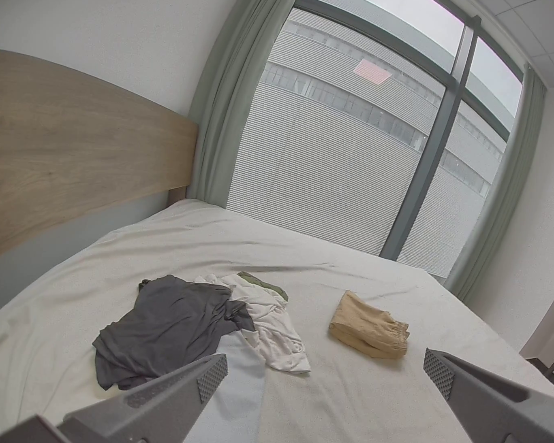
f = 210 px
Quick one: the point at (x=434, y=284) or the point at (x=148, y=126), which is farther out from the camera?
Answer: the point at (x=434, y=284)
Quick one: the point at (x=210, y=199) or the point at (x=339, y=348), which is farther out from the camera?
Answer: the point at (x=210, y=199)
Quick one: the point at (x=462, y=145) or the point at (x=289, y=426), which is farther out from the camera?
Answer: the point at (x=462, y=145)
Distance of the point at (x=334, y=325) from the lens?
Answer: 51cm
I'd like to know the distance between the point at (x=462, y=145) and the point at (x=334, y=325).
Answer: 185cm
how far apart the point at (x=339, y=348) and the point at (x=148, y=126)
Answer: 104cm
